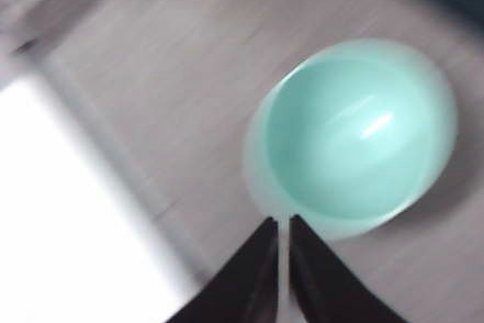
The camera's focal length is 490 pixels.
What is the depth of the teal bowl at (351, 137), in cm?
36.0
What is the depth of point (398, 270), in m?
0.317
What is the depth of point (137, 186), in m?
0.397
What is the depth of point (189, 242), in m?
0.365
